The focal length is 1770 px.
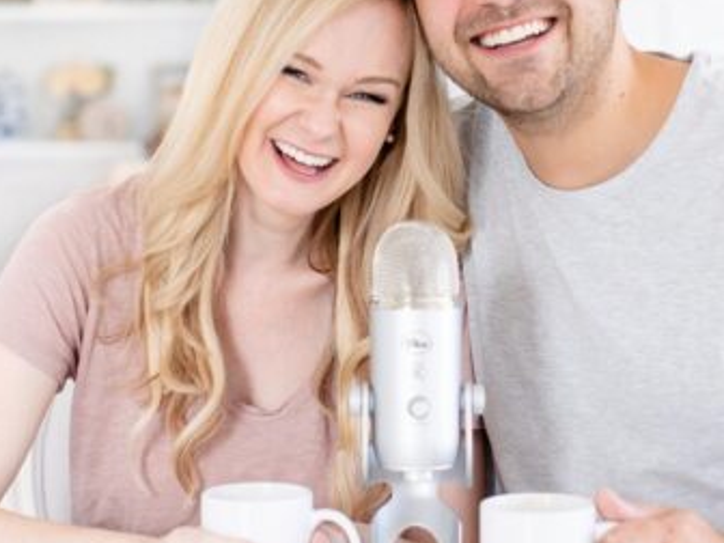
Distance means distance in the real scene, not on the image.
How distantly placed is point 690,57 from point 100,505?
2.36 feet

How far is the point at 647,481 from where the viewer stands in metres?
1.64

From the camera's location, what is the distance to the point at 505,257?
66.2 inches

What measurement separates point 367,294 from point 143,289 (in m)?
0.21

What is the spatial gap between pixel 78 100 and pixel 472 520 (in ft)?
19.7

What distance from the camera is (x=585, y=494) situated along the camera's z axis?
5.47ft

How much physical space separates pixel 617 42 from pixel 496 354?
0.33 meters

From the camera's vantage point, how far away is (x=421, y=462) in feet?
4.17

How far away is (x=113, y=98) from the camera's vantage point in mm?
7367

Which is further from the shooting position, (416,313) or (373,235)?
(373,235)

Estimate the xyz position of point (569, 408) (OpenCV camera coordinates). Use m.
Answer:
(0.19, 0.13, 1.63)

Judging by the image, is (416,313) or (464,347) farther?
(464,347)

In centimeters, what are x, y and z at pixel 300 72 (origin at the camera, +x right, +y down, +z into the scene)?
(-6, -18, 162)

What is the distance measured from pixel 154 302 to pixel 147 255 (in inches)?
1.8

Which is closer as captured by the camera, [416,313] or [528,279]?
[416,313]

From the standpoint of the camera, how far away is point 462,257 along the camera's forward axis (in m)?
1.71

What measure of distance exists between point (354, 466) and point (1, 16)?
5894mm

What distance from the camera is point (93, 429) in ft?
5.52

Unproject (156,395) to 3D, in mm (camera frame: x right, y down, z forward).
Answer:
(-187, 113, 1625)

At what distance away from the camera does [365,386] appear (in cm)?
130

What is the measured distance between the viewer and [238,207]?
5.76 feet
